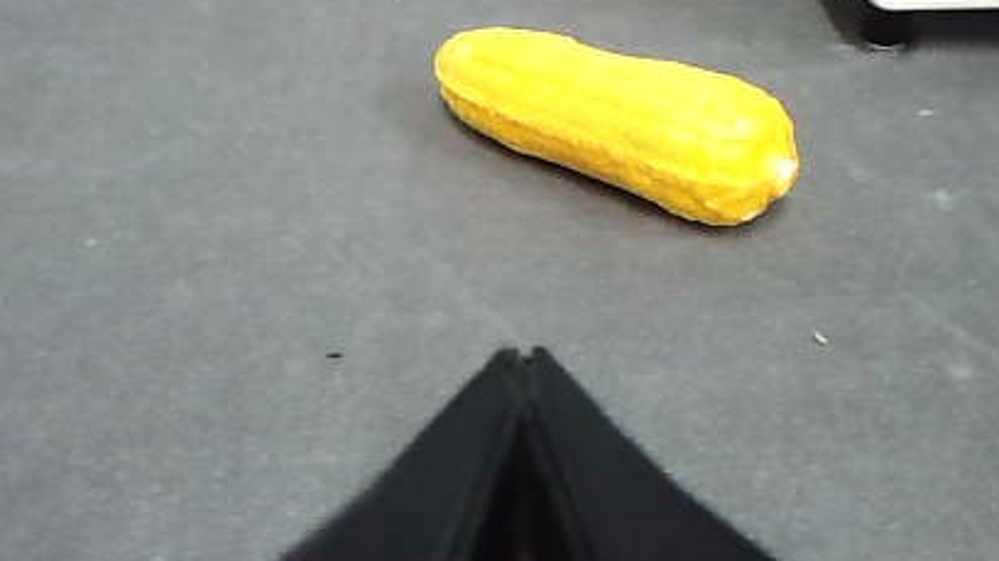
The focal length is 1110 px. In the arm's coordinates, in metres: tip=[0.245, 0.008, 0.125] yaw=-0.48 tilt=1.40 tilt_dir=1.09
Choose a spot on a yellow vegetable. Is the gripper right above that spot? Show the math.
Yellow vegetable: pixel (674, 133)
Where the gripper would land: below the picture
Error right in the picture ≈ 0.046 m
Error up in the picture ≈ 0.198 m
Picture right, in the arm's axes = (cos(yaw), sin(yaw)) = (cos(-0.48), sin(-0.48)) = (0.887, -0.462)
Picture up, in the arm's axes = (-sin(yaw), cos(yaw)) = (0.462, 0.887)
Move = error right · picture right + error up · picture up = 0.046 · (0.887, -0.462) + 0.198 · (0.462, 0.887) = (0.132, 0.154) m
Target = tip + move = (0.245, 0.008) + (0.132, 0.154) = (0.377, 0.162) m
Length of the move = √(0.132² + 0.154²) = 0.203 m
Lined up (within 0.02 m)? 0.203 ≥ 0.02, so no
